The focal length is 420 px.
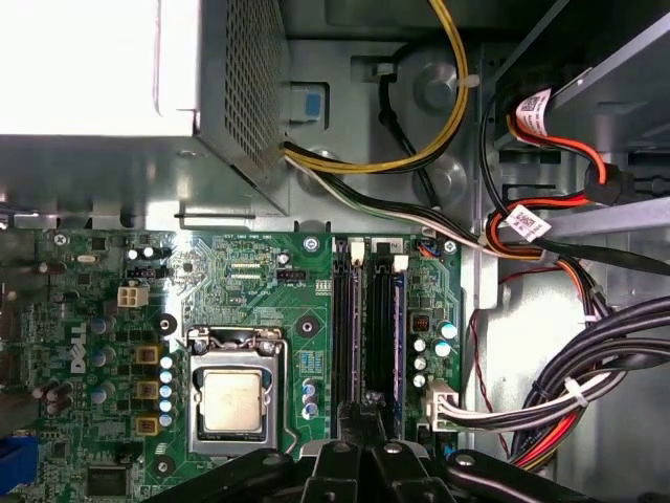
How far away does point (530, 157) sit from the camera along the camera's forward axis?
0.223 m

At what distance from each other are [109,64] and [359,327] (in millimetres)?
158

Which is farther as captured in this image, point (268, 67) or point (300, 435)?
point (300, 435)

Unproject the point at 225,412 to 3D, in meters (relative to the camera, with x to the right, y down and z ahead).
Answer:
(-0.055, 0.079, 0.212)

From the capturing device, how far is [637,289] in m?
0.162

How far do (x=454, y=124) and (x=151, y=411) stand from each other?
0.206m

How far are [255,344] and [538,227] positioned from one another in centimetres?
14.4

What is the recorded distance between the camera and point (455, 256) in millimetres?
218

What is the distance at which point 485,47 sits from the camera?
0.223 meters

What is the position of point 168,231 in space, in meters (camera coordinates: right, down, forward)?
(-0.087, -0.014, 0.219)

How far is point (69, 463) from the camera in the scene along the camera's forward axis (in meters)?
0.217

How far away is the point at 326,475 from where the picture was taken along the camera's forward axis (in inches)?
3.54

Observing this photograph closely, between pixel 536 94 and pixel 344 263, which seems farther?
pixel 344 263

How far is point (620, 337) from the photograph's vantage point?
0.524 feet

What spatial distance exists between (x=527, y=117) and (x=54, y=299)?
0.772 feet

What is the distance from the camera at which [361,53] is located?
0.229 m

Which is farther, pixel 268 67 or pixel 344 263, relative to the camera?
pixel 344 263

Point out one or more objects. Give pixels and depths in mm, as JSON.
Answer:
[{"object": "thin blue ram", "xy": [397, 324], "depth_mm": 198}, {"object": "green motherboard", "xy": [241, 272], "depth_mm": 218}, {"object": "processor socket", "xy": [231, 398], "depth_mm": 212}]
